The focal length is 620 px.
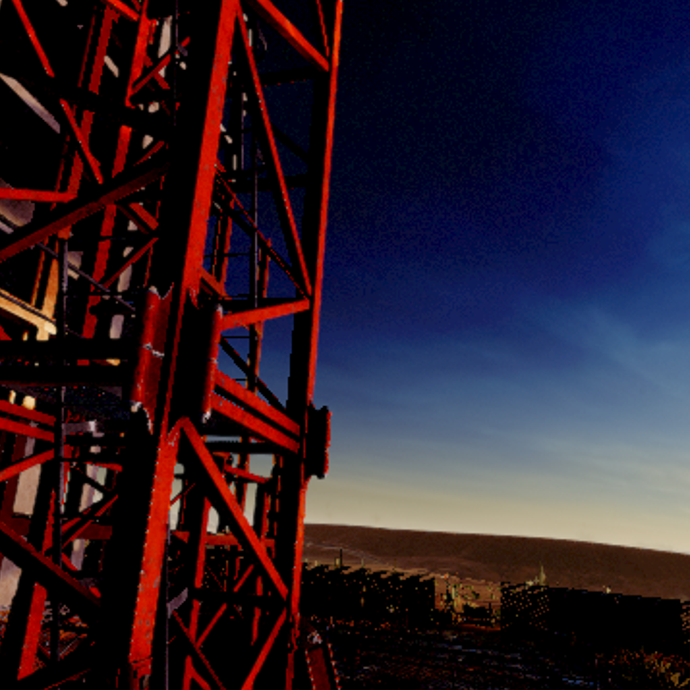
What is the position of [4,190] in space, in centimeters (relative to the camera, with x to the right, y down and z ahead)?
(-285, -128, 487)

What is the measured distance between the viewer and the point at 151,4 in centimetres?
707

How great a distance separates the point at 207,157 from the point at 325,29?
148 inches

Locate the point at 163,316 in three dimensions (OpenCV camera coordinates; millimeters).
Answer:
(-893, -136, 2893)

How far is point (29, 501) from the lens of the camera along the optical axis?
73.0ft

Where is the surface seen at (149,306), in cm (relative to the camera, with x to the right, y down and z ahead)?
(-92, -17, 276)

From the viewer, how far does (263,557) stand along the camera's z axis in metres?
4.17

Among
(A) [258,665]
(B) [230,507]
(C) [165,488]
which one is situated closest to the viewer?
(C) [165,488]

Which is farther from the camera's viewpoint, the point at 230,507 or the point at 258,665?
the point at 258,665

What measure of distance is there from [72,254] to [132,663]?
25530 millimetres

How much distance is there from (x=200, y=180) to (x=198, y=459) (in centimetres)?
147

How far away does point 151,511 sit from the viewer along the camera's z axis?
265 cm

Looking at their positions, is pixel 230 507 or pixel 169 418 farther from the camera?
pixel 230 507

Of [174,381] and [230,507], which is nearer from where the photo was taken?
[174,381]

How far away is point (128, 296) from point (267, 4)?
18.4 metres

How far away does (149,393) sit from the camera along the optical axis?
9.07 feet

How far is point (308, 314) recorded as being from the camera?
5.36 metres

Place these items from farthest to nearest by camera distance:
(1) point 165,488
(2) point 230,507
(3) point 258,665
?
(3) point 258,665 → (2) point 230,507 → (1) point 165,488

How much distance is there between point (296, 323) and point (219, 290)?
51.3ft

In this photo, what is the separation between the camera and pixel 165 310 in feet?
9.54

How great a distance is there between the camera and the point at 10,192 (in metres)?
4.94

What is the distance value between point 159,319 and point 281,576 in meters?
2.68

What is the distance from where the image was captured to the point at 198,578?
7.60 metres
